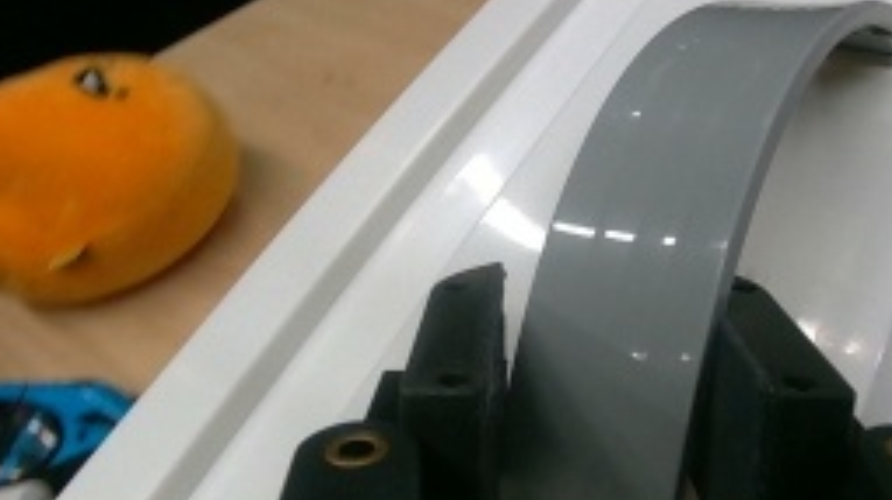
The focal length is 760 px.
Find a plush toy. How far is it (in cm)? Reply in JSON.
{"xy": [78, 162], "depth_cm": 33.9}
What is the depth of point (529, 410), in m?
0.10
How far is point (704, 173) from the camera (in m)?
0.10
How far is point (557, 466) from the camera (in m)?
0.10
